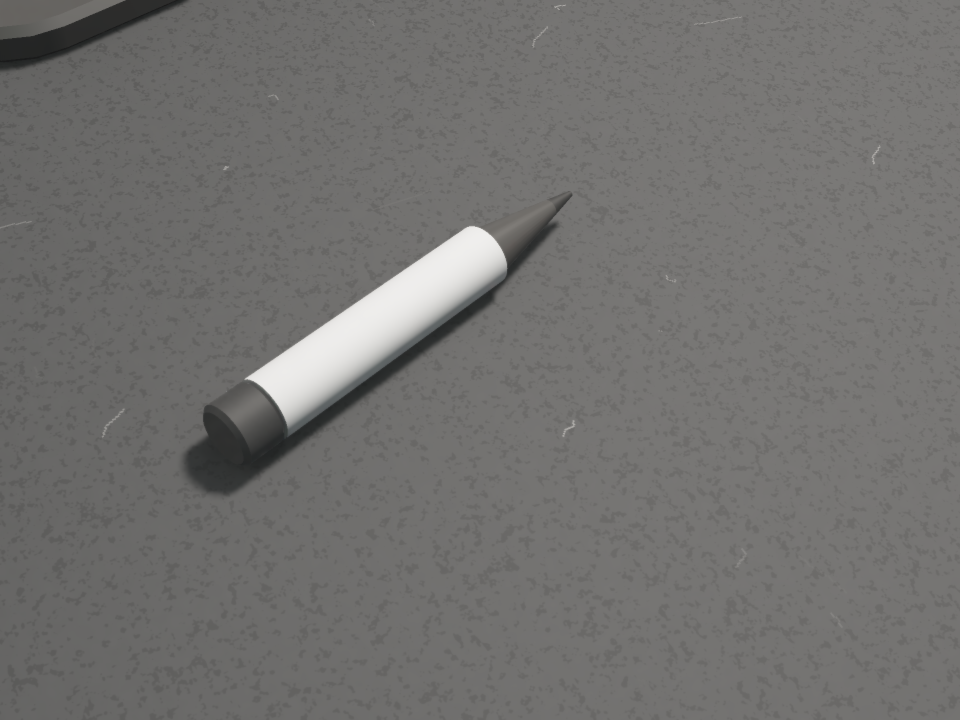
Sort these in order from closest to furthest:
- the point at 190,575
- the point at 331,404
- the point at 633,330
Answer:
1. the point at 190,575
2. the point at 331,404
3. the point at 633,330

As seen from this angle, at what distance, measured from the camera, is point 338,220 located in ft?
0.957

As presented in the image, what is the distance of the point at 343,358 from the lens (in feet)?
0.824

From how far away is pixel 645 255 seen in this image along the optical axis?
293 millimetres

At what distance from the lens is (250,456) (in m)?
0.241

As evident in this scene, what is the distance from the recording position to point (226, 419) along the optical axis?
23.9 cm

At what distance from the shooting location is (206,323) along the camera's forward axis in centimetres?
27.0

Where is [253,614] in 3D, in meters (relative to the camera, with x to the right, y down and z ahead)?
(-0.039, 0.044, 0.229)

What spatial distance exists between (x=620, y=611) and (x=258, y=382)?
0.254 ft

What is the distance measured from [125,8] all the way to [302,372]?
129 mm

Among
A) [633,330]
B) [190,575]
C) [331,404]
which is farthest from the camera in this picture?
[633,330]

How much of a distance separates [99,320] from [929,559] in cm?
16.8

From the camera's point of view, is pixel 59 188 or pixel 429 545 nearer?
pixel 429 545

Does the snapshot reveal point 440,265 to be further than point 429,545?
Yes

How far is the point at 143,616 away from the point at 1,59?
15.4cm

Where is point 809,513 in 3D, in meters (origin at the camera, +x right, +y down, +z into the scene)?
(0.063, 0.029, 0.252)

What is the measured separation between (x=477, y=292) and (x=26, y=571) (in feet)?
0.334

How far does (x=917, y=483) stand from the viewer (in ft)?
0.848

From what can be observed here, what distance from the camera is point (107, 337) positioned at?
0.870 feet

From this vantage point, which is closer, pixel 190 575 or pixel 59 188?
pixel 190 575

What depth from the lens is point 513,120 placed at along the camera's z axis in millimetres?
318

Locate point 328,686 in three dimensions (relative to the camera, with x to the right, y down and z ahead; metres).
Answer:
(-0.025, 0.054, 0.221)

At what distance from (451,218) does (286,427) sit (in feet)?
0.238
